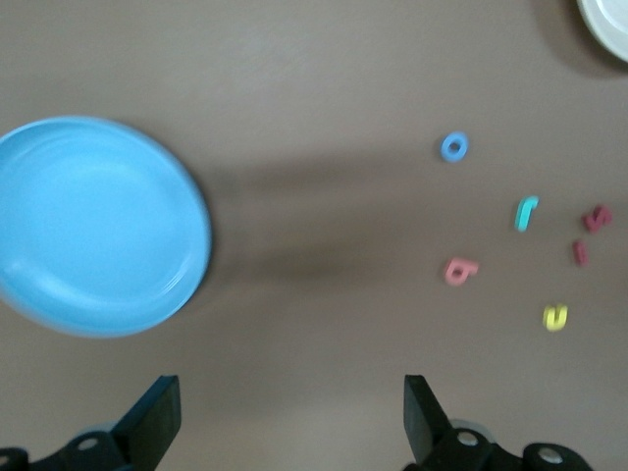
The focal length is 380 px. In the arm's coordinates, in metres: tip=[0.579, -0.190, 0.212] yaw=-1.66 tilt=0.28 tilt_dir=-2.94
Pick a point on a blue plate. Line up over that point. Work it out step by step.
Blue plate: at (105, 240)
Where the gripper would land: (287, 226)
Gap right in the image ≈ -0.170 m
Gap up in the image ≈ -0.005 m
Image right, in the arm's axes = (cos(yaw), sin(yaw)) = (cos(-1.66), sin(-1.66)) = (-0.089, -0.996)
Image up, in the arm's axes = (-sin(yaw), cos(yaw)) = (0.996, -0.089)
Move = gap right * image right + gap up * image up = -0.170 * (-0.089, -0.996) + (-0.005) * (0.996, -0.089) = (0.010, 0.170) m
Goal = tip + move = (0.579, -0.190) + (0.010, 0.170) = (0.589, -0.020) m
Distance to move = sqrt(0.010^2 + 0.170^2) = 0.170 m
Lined up to begin with (within 0.02 m)? 0.170 >= 0.02, so no
